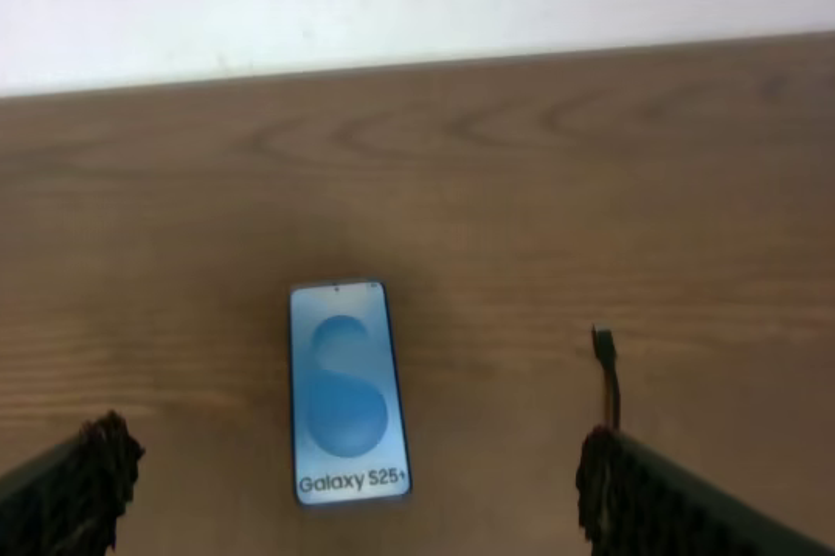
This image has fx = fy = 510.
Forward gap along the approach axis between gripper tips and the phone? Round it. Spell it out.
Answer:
nineteen centimetres
